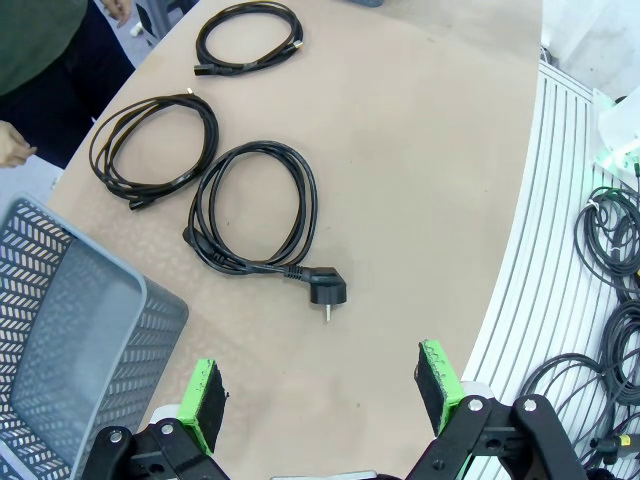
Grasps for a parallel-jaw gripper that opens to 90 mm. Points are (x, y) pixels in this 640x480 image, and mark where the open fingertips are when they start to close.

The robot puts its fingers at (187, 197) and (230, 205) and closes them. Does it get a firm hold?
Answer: Yes

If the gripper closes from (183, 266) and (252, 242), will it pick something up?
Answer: No

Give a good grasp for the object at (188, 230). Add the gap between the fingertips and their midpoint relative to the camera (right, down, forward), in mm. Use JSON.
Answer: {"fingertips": [[244, 284], [253, 255]], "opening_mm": 33, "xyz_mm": [-76, 28, 390]}

